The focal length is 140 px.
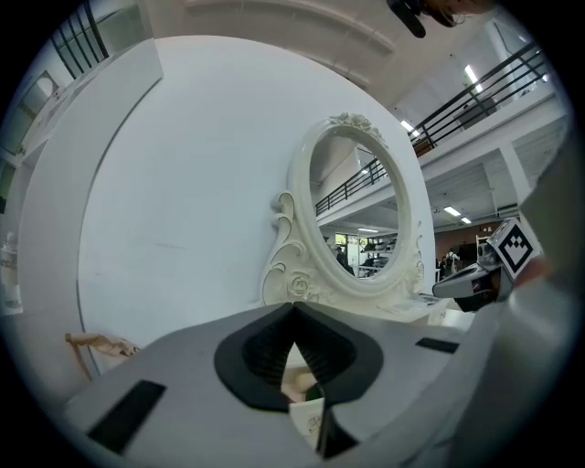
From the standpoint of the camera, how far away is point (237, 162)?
0.367 m

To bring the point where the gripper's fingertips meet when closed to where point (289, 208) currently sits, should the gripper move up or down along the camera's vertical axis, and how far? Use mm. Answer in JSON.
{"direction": "up", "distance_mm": 109}

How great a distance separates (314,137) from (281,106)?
239 millimetres

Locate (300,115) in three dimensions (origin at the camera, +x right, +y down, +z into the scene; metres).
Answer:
(0.034, -0.462, 0.453)

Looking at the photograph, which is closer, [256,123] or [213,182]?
[213,182]

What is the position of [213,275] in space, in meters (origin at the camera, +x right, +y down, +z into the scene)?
(-0.196, 0.111, 0.310)

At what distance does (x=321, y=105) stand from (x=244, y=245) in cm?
68.9

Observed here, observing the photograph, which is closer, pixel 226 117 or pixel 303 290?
pixel 303 290

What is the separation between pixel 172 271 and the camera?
28.1 cm

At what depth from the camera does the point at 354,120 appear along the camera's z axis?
44.0cm

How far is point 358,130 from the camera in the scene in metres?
0.458

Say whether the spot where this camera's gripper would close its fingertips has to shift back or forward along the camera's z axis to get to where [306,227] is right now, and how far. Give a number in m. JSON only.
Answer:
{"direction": "forward", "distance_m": 0.221}

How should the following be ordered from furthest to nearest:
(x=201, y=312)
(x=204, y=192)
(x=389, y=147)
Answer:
(x=389, y=147)
(x=204, y=192)
(x=201, y=312)

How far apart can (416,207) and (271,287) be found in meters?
0.655

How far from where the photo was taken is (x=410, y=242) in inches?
17.03

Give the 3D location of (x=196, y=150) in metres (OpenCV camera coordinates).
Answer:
(-0.294, -0.250, 0.338)

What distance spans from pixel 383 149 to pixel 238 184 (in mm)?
607

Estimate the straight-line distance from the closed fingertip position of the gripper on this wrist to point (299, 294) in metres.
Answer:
0.206

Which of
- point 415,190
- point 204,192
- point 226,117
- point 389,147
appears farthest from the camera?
point 415,190

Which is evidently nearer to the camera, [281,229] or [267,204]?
[281,229]

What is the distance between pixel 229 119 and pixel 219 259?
0.467 m

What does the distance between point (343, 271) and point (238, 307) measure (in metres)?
0.286

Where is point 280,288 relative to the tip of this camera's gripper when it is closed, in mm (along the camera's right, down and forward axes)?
(-34, 77, 190)

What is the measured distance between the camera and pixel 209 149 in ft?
1.148

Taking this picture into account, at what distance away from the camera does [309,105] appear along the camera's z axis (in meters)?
0.479

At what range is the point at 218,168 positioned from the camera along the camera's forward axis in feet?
1.150

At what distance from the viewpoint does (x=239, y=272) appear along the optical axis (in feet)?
1.076
